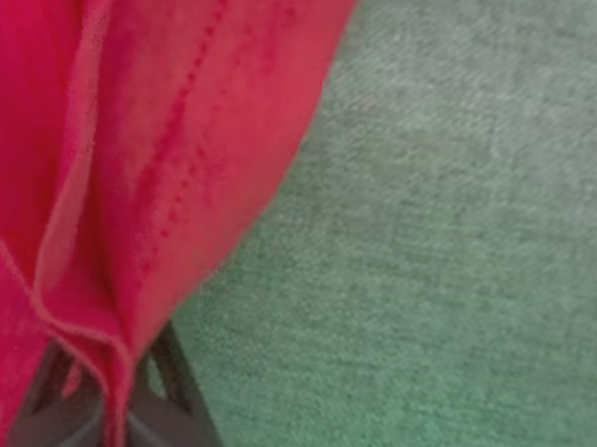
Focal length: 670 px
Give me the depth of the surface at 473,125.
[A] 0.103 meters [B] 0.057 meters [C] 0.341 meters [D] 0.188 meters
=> [A] 0.103 meters
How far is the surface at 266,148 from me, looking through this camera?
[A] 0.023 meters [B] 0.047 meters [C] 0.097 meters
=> [C] 0.097 meters
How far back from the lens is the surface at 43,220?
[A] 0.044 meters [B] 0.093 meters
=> [B] 0.093 meters
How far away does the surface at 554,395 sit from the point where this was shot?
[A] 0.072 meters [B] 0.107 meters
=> [B] 0.107 meters
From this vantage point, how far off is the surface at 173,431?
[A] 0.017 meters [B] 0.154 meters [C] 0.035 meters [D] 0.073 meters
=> [D] 0.073 meters
